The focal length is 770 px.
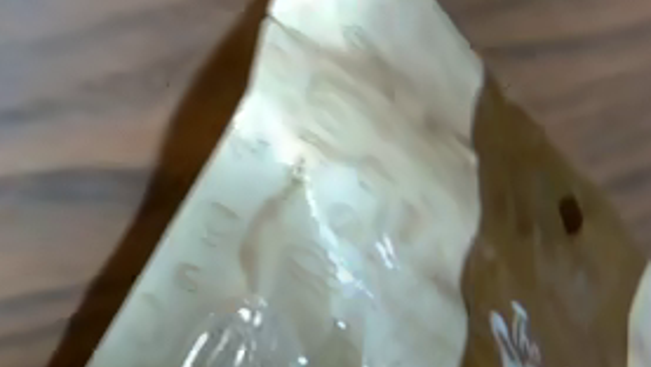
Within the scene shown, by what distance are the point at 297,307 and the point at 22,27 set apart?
0.163ft

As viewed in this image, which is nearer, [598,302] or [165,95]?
[165,95]

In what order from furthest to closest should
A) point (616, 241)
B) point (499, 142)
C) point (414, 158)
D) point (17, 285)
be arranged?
1. point (616, 241)
2. point (499, 142)
3. point (414, 158)
4. point (17, 285)

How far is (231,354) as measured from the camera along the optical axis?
99mm

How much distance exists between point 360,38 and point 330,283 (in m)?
0.038

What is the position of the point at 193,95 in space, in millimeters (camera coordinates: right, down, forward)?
(-18, -12, 104)

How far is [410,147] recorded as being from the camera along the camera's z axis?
0.379 feet

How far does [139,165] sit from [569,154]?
9.3 centimetres

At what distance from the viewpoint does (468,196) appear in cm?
12.6

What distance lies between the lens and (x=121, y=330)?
9.5cm

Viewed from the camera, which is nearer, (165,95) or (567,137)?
(165,95)

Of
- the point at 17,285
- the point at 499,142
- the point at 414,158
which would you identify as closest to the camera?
the point at 17,285

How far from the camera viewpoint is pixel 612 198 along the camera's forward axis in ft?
0.562

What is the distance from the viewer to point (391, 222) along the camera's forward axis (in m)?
0.109

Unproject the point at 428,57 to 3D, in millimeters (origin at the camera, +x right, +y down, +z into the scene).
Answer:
(16, -20, 127)

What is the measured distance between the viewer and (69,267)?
3.72 inches

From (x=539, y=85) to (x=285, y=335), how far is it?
0.077 meters

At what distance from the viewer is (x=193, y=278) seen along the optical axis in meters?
0.098

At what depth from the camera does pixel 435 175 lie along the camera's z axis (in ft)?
0.390

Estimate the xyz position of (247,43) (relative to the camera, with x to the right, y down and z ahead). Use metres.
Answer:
(-0.011, -0.020, 0.109)

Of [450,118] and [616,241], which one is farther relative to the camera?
[616,241]

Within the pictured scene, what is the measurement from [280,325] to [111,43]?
43 mm

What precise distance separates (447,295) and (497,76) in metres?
0.046
